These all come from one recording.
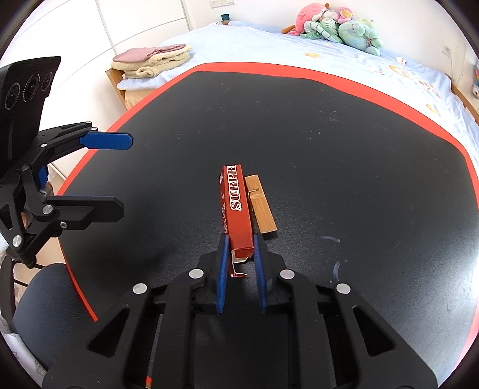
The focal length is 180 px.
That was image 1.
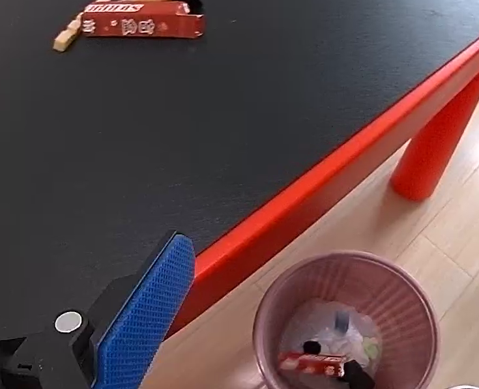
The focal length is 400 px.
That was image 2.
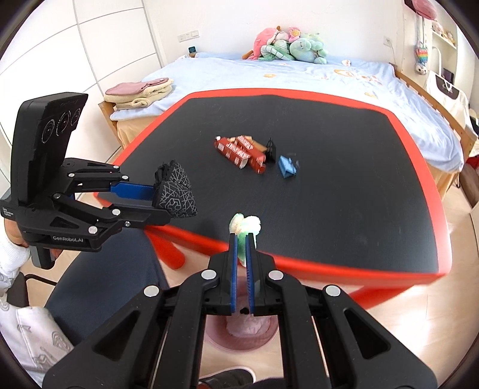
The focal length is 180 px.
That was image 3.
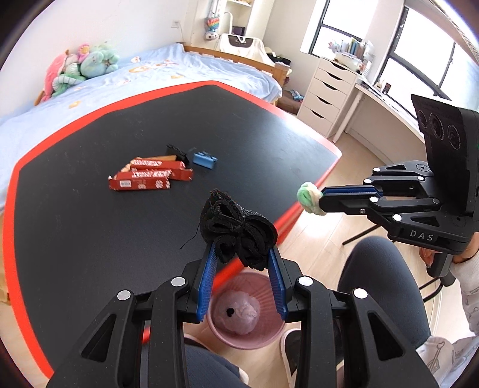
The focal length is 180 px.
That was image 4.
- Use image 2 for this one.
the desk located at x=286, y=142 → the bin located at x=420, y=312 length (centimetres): 32.6
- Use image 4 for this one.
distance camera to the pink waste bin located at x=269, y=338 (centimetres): 36.0
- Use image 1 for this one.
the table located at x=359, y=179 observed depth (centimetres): 15.0
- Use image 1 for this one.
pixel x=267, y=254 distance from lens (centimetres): 9.9
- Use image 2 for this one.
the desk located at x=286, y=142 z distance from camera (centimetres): 21.5
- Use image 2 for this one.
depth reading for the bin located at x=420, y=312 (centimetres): 42.6
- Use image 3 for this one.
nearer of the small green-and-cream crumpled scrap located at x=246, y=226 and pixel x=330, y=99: small green-and-cream crumpled scrap located at x=246, y=226
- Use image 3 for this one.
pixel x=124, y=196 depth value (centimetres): 16.4
